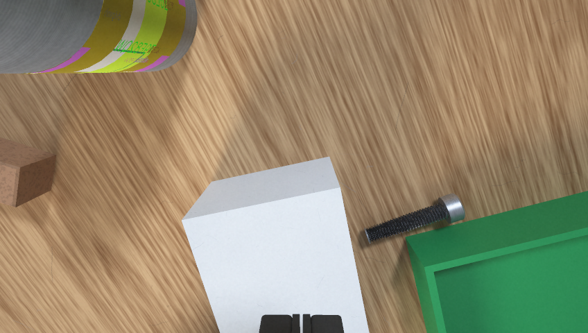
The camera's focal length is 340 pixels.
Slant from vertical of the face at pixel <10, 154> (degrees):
0
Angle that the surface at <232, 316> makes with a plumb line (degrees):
90
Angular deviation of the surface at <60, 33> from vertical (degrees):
0
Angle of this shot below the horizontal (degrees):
74
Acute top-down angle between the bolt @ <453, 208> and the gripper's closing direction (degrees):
20
